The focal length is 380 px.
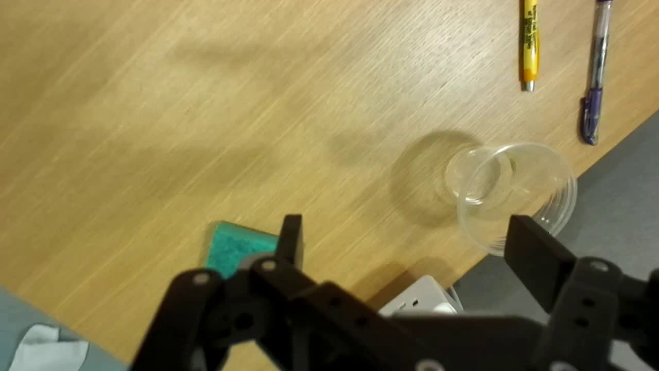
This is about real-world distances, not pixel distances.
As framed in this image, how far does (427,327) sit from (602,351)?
0.034m

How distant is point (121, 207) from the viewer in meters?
0.338

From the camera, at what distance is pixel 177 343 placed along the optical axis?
3.30 inches

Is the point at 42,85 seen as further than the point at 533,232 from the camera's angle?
Yes

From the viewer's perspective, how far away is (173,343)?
3.31 inches

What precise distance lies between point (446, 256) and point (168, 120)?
30.3cm

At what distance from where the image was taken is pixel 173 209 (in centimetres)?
34.5

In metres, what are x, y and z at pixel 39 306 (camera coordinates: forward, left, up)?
(0.359, 0.277, -0.113)

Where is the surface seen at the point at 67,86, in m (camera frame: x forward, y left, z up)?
(0.298, 0.208, 0.079)

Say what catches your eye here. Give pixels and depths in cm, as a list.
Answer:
- tabletop (309,103): 32.8 cm
- cup (507,191): 38.4 cm

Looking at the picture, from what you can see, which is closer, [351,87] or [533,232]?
[533,232]

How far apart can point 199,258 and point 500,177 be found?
1.006ft

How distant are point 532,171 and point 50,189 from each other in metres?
0.442

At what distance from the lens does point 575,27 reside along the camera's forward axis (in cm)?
33.6

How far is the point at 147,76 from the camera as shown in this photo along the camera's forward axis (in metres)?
0.303

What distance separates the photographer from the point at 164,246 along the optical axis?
1.172ft

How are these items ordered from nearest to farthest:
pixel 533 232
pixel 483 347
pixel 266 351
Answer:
pixel 483 347, pixel 266 351, pixel 533 232

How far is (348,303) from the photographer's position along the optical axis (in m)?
0.091
